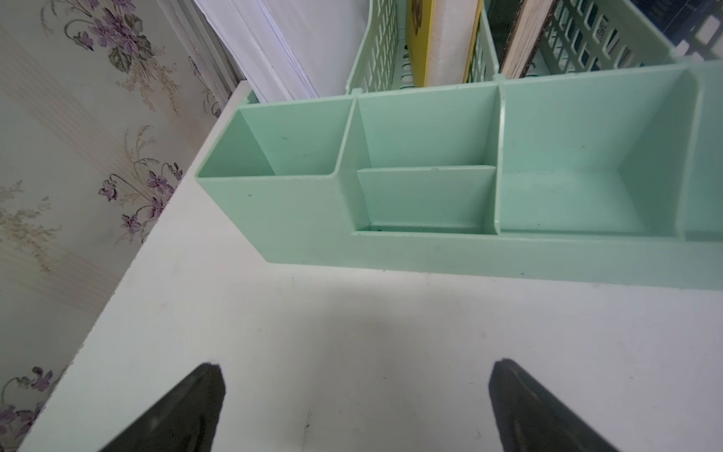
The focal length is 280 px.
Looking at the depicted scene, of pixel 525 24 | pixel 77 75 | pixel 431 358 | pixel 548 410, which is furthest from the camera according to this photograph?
pixel 77 75

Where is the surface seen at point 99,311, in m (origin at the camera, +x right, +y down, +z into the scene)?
(-0.256, 0.078, 0.278)

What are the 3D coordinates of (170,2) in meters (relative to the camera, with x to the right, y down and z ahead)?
(-0.239, -0.262, 0.341)

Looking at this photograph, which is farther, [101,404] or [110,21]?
[110,21]

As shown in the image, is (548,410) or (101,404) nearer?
(548,410)

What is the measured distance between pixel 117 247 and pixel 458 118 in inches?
13.84

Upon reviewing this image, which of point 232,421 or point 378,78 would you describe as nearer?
point 232,421

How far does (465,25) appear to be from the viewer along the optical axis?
0.182m

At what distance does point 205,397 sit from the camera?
87 millimetres

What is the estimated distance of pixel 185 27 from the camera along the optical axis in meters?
0.365

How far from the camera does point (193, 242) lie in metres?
0.275

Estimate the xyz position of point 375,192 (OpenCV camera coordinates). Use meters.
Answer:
(0.009, -0.021, 0.180)

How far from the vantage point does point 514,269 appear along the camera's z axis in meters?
0.172

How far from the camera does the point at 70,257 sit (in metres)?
0.259

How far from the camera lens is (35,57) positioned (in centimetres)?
23.5

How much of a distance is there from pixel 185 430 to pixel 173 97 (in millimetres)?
405

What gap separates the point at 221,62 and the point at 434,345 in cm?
45.4

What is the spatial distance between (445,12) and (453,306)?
17.6 centimetres

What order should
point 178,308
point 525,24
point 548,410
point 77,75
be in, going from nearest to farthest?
point 548,410 < point 525,24 < point 178,308 < point 77,75

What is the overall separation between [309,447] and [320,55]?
9.45 inches

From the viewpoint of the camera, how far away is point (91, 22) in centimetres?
27.1

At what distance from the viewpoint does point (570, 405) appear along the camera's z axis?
5.66 inches

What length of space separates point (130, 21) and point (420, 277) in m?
0.407
